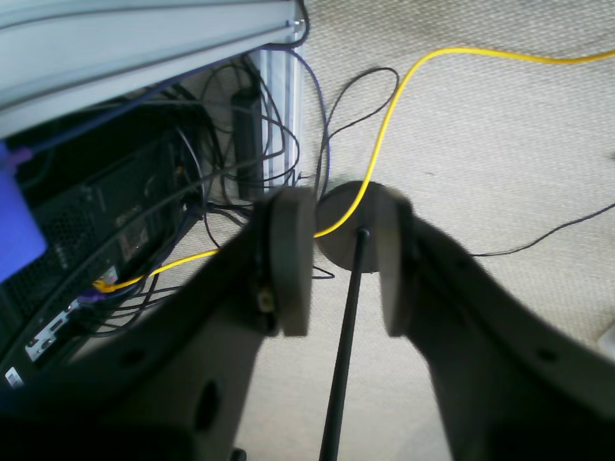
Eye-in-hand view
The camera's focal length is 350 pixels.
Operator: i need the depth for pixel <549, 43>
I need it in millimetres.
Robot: The depth is 492 mm.
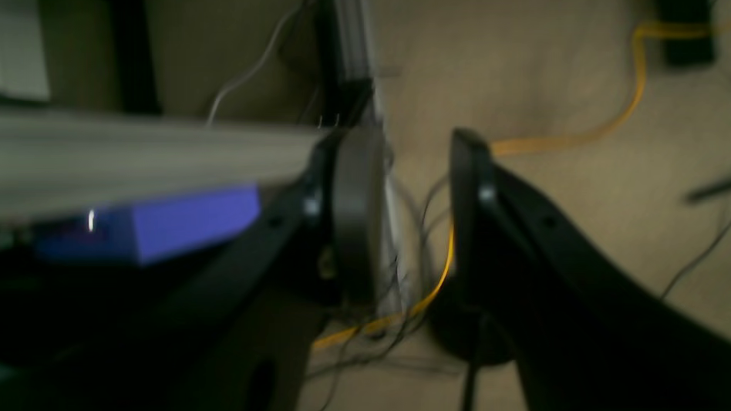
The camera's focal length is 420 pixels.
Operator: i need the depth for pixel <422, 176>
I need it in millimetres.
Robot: The depth is 867 mm.
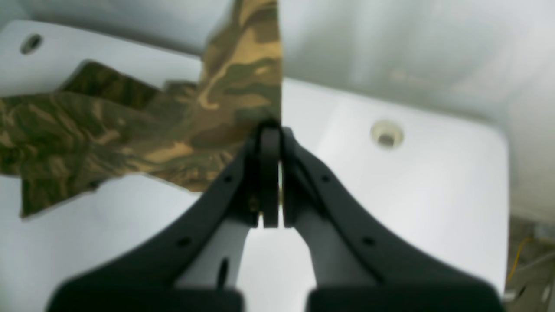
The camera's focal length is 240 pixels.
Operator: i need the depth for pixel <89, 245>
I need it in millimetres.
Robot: The depth is 409 mm.
